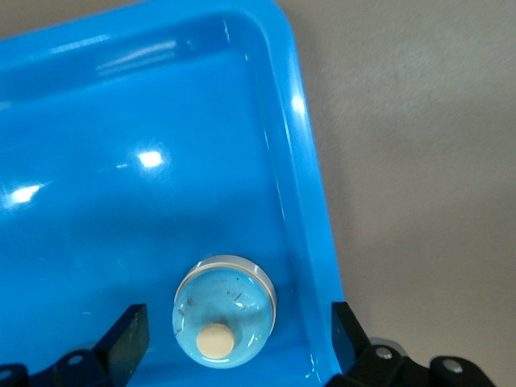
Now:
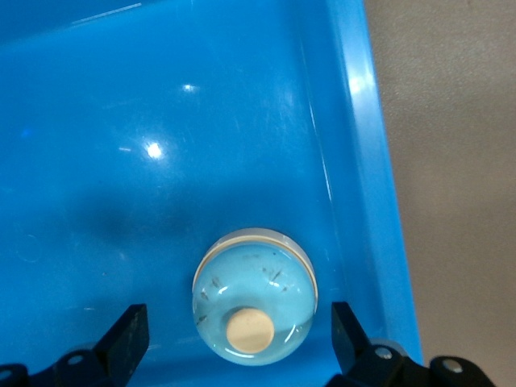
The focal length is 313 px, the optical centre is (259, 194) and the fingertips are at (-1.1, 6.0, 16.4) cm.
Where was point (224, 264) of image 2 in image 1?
[197, 287]
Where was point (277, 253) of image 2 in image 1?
[240, 278]
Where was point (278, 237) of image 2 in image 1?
[242, 262]
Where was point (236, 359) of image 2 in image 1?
[207, 364]
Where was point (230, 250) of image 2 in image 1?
[202, 275]
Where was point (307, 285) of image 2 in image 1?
[264, 304]
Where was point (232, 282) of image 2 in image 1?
[203, 302]
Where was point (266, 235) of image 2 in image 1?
[232, 261]
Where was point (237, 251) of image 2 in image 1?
[208, 276]
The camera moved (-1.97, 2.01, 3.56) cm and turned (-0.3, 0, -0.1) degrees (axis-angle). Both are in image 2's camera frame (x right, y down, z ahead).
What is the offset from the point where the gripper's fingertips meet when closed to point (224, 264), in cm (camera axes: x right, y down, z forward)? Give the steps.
Match in image 1: (197, 287)
Lens distortion: small
Without the rotation = (197, 287) rotated by (0.3, 0, 0.1) degrees = (197, 285)
Shift in x = 197 - 224 = -27 px
Pixels from centre = 197 - 259 = -62 px
Depth = (focal length * move right - pixels from centre * move ahead) / shift = (313 * (-1.97) - (-62) * 3.56) / (-27) = (-616.61 - (-220.72)) / (-27) = -395.89 / (-27) = 14.7 cm
Right of the camera = (x - centre x) * depth / focal length = (224 - 259) * 14.7 / 313 = -1.6 cm
Down from the camera = (y - centre y) * depth / focal length = (264 - 194) * 14.7 / 313 = 3.3 cm
Offset = (right, down, depth) - fingertips = (-1.6, 3.3, 14.7) - (-1.1, 6.0, 16.4) = (-0.5, -2.7, -1.7) cm
Would the fingertips close on that exact spot? no
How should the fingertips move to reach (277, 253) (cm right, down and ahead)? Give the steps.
Match in image 1: (240, 278)
Lens distortion: small
Without the rotation = (240, 278) rotated by (0.3, 0, 0.1) degrees = (240, 276)
Shift in x = 240 - 277 = -37 px
Pixels from centre = 240 - 259 = -19 px
Depth = (focal length * move right - pixels from centre * move ahead) / shift = (313 * (-1.97) - (-19) * 3.56) / (-37) = (-616.61 - (-67.64)) / (-37) = -548.97 / (-37) = 14.8 cm
Right of the camera = (x - centre x) * depth / focal length = (277 - 259) * 14.8 / 313 = 0.9 cm
Down from the camera = (y - centre y) * depth / focal length = (253 - 194) * 14.8 / 313 = 2.8 cm
Offset = (right, down, depth) - fingertips = (0.9, 2.8, 14.8) - (-1.1, 6.0, 16.4) = (2.0, -3.2, -1.6) cm
Would the fingertips close on that exact spot? no
